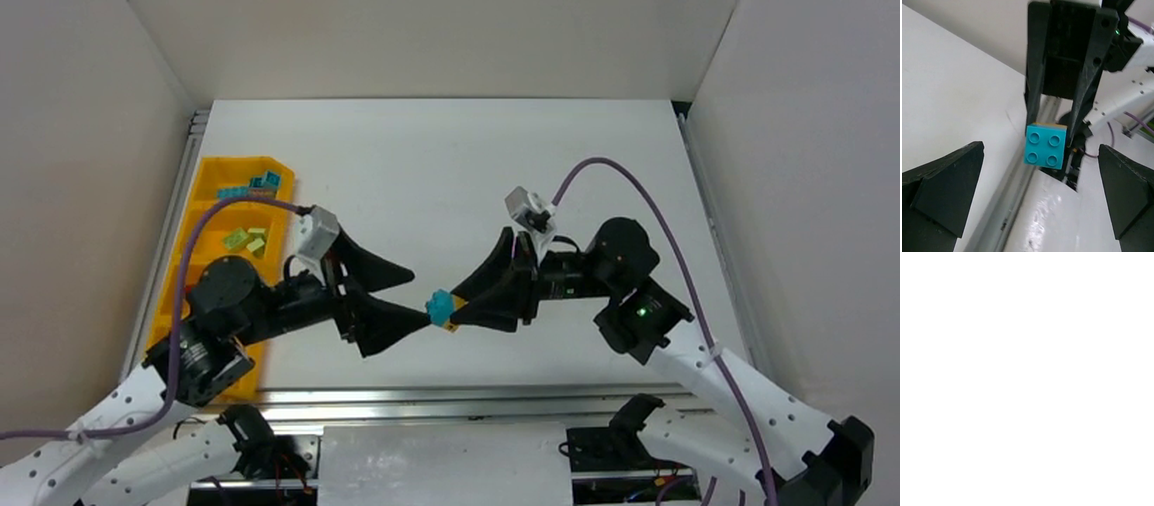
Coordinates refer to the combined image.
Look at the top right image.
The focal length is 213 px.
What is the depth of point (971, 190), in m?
0.13
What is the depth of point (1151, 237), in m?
0.07
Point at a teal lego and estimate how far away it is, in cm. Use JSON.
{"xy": [1046, 145], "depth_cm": 17.1}
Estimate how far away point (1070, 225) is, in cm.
50.3
